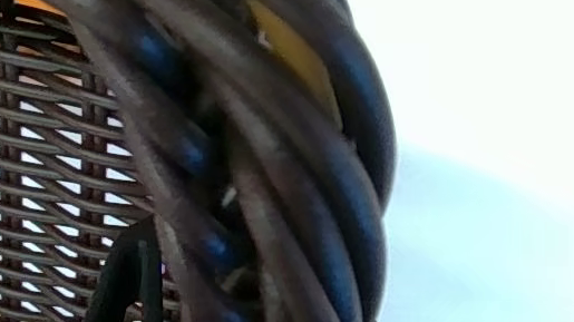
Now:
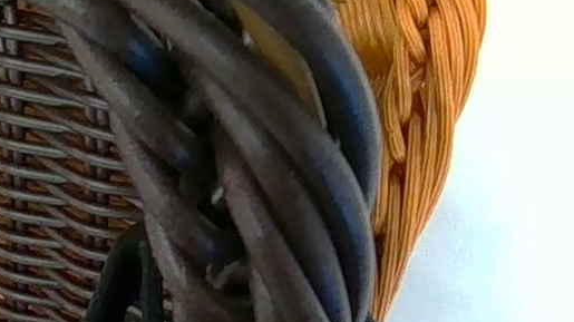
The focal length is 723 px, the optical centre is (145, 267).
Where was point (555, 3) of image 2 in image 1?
out of view
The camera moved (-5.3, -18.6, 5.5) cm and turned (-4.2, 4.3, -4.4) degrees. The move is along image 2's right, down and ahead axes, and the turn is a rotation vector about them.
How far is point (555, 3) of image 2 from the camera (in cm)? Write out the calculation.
Match in image 1: out of view, so can't triangulate
Depth ≈ 21.6 cm
